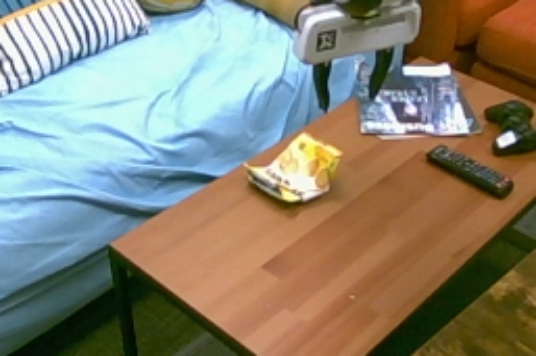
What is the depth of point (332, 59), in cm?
121.0
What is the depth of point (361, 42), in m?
1.216
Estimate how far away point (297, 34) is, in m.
1.184
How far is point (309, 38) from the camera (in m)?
1.166
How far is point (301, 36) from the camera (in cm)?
117.4
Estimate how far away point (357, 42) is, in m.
1.212
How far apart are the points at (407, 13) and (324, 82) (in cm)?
15.9
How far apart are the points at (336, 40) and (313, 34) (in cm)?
4.4
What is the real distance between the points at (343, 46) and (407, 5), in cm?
11.2
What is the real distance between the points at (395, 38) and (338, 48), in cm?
9.9
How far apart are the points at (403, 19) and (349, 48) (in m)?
0.097
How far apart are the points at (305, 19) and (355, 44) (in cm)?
9.5
